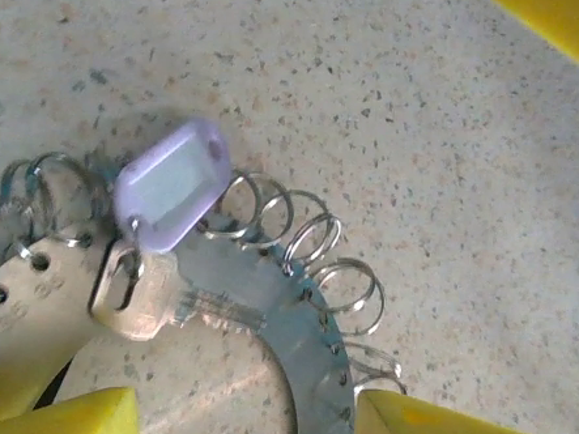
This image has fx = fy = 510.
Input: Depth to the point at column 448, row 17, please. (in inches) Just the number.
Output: 8.7
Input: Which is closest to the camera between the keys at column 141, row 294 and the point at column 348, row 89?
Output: keys at column 141, row 294
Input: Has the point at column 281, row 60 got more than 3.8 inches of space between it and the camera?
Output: yes
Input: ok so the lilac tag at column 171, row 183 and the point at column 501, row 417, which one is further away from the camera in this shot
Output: point at column 501, row 417
